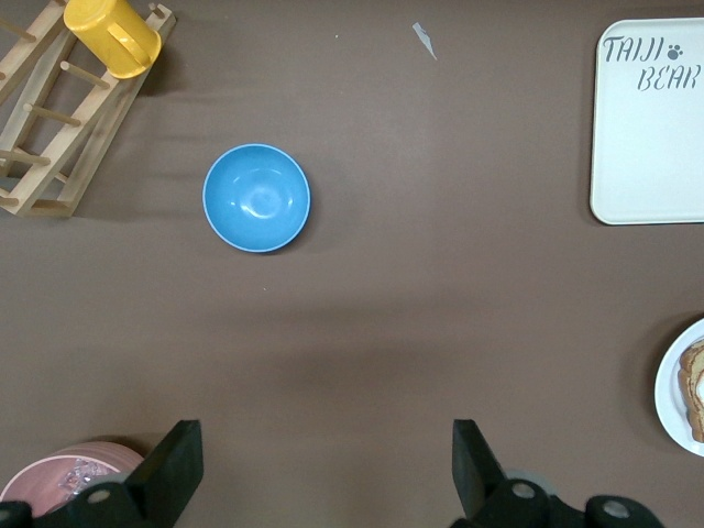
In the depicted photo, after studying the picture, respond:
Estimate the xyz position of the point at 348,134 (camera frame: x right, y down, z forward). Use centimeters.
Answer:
(-1.0, -18.0, 57.2)

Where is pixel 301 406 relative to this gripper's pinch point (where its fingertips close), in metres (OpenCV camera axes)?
(-0.068, 0.139, 0.459)

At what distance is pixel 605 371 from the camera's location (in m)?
0.623

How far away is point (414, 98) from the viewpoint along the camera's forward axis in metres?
0.567

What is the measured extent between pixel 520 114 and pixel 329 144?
0.261 metres

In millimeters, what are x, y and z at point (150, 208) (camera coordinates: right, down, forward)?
(-282, -83, 581)

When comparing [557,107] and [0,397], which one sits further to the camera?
[0,397]

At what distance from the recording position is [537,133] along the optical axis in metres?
0.576

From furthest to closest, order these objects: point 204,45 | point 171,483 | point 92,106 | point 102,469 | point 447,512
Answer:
point 447,512 > point 102,469 > point 204,45 > point 92,106 > point 171,483

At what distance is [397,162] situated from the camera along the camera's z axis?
57.8 cm

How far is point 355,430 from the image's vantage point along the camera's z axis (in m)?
0.629

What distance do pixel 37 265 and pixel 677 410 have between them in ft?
3.069

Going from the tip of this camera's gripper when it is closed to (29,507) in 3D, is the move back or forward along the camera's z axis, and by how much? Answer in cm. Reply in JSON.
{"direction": "back", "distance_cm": 6.4}

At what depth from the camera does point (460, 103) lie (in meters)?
0.569

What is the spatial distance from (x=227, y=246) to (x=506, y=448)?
1.659 ft

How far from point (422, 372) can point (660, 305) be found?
35.7 centimetres

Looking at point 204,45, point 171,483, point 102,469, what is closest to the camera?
point 171,483

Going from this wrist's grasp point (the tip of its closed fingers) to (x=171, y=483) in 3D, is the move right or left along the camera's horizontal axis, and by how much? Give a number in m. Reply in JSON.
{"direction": "left", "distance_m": 0.044}

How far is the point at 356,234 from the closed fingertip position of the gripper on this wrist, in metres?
0.440

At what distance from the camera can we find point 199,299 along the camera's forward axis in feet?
1.967

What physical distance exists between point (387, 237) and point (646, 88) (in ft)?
1.315

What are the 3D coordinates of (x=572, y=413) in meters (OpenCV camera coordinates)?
(0.324, 0.215, 0.630)

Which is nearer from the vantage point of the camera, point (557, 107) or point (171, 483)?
point (171, 483)

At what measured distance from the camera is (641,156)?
1.905ft

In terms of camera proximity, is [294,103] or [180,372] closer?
[294,103]

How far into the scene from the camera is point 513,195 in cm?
58.6

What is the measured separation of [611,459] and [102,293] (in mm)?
789
